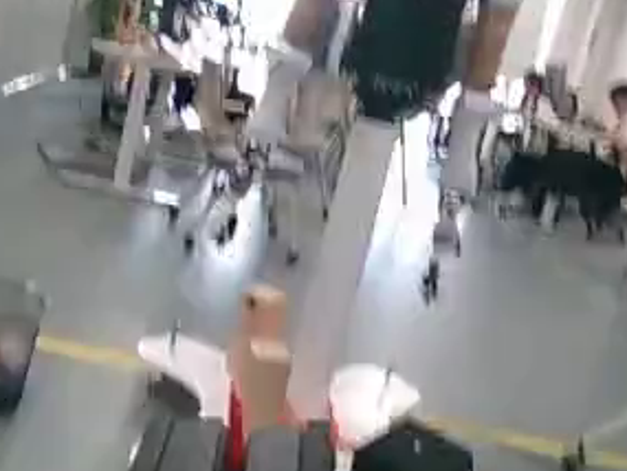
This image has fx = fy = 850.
Q: Tell me the distance from the viewpoint to the spot at pixel (216, 384).
a: 1.14 metres
b: 2.32 metres
A: b
Q: Which has the larger depth value, the spot at pixel (535, 445) or the spot at pixel (447, 188)?
a: the spot at pixel (447, 188)
b: the spot at pixel (535, 445)
A: b
Q: Is the spot at pixel (216, 370) farther from the camera than the spot at pixel (557, 359), or is it the other way around?
a: the spot at pixel (557, 359)
b: the spot at pixel (216, 370)
A: a
Q: How much deeper does the spot at pixel (469, 276) sit in the image than the spot at pixel (190, 357)?
a: 2.22 metres
b: 3.85 metres
A: a
